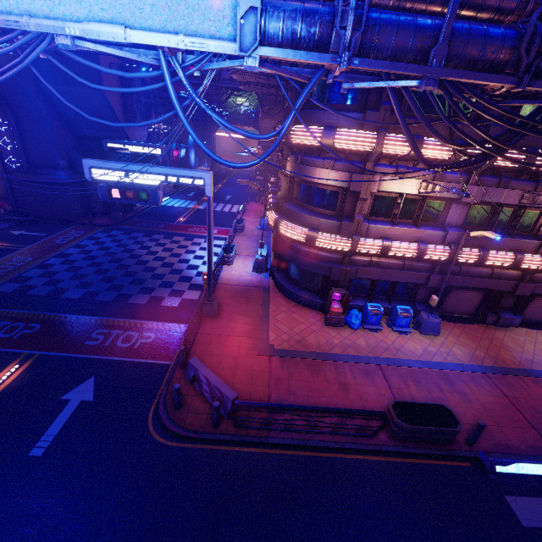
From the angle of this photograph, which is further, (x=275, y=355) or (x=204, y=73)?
(x=204, y=73)

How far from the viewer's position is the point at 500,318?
15898mm

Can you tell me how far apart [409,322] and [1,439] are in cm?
1724

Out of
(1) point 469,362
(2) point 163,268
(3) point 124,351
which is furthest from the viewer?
(2) point 163,268

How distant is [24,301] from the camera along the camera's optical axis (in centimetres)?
1427

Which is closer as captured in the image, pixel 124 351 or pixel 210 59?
pixel 210 59

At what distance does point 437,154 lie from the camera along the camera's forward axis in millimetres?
11719

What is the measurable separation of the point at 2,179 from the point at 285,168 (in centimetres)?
2585

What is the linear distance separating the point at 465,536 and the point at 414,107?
12.5 meters

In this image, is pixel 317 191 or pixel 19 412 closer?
pixel 19 412

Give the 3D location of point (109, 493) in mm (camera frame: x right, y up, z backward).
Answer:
(-4358, -6005, -7320)

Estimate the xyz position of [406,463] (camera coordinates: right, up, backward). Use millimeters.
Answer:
(4369, -6232, -8766)

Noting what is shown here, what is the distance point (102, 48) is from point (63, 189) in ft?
69.4

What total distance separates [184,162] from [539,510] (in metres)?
71.7

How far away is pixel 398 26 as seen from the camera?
722 cm

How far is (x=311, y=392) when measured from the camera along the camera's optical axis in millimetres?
10656

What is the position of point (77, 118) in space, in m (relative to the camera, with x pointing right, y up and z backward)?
(-16.71, 13.20, -23.41)

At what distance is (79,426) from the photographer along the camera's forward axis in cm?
882

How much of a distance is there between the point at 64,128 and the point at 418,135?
28.1 meters

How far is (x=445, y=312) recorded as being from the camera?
16.6 metres

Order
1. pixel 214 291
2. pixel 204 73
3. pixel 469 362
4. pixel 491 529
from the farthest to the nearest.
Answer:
1. pixel 204 73
2. pixel 214 291
3. pixel 469 362
4. pixel 491 529

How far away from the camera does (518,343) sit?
48.9ft

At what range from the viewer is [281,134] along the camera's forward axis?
8992 mm
